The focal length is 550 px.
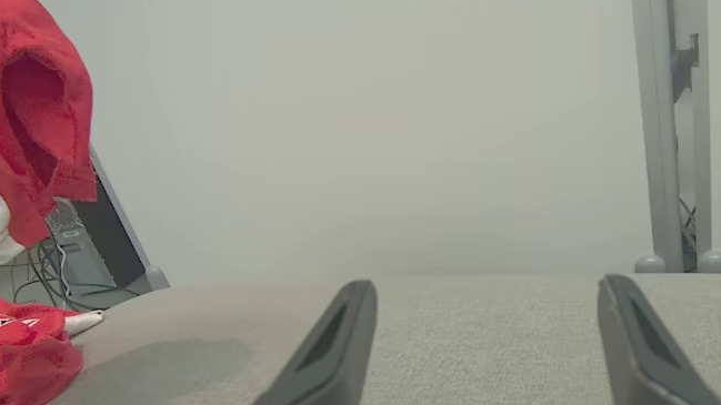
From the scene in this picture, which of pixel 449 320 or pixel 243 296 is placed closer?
pixel 449 320

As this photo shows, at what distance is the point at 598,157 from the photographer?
0.628 meters

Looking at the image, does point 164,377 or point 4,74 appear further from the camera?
point 164,377

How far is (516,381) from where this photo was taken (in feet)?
0.959

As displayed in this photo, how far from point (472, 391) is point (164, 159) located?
0.851 metres

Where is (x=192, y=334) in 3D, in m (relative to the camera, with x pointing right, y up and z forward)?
(-0.140, -0.114, 0.496)

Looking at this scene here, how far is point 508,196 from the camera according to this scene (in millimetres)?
713

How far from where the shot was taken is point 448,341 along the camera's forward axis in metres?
0.356

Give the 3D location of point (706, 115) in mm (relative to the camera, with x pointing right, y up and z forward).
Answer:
(378, 99, 551)

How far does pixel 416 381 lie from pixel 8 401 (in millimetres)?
315

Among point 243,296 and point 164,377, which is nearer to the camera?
point 164,377

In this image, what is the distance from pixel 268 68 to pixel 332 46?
0.118m

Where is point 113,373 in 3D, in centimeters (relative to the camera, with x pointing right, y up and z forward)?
(-19.0, -13.6, 46.6)

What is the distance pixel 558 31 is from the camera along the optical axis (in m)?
0.604

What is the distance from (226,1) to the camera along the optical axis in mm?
831

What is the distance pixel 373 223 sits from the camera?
0.849 meters

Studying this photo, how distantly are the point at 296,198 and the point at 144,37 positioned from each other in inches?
13.06

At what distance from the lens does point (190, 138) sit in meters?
0.980

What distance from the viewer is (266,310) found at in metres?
0.507

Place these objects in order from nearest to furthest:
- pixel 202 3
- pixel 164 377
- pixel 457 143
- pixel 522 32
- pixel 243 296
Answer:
1. pixel 164 377
2. pixel 243 296
3. pixel 522 32
4. pixel 457 143
5. pixel 202 3

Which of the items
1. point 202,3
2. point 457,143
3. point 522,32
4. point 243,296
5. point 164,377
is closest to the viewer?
point 164,377

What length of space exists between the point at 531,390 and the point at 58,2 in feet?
3.319

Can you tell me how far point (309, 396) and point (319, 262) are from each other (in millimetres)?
869
